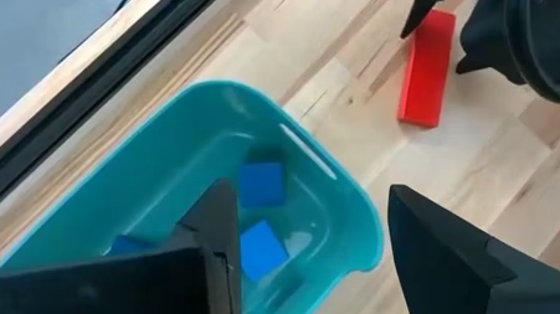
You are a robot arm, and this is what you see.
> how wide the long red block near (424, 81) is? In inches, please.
1.3 inches
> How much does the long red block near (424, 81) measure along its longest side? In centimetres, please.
9.1 centimetres
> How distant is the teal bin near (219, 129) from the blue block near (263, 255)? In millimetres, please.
94 millimetres
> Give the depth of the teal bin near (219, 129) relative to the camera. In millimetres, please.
290 millimetres
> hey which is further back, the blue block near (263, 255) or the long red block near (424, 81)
The long red block
